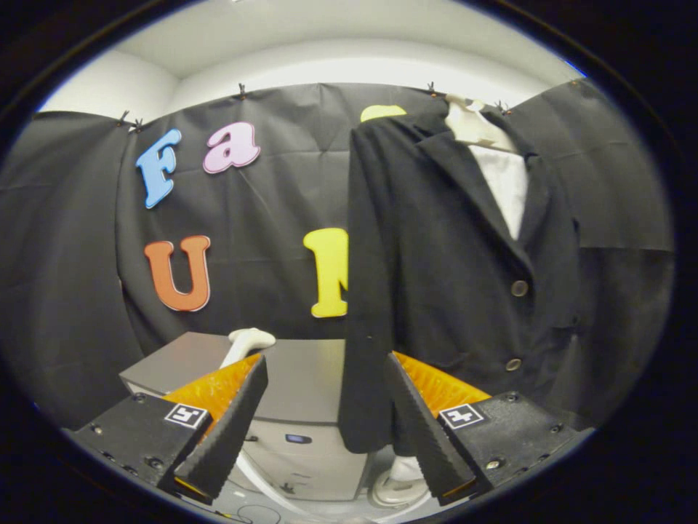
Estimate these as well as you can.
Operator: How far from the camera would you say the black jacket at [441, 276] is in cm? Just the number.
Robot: 24.7
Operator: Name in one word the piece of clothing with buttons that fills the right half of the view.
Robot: Jacket
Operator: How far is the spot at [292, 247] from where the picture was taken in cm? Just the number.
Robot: 69.1
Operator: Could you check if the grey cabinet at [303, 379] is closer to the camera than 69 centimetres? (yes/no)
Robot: yes
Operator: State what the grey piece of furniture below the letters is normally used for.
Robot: Storing things
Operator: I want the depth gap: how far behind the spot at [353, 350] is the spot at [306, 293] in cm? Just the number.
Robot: 44.8
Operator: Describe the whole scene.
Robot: A black jacket over a white garment hangs in front of a black cloth backdrop decorated with colorful letters. A grey cabinet stands below the letters, and two black and orange gripper jaws reach in from the bottom of the view.
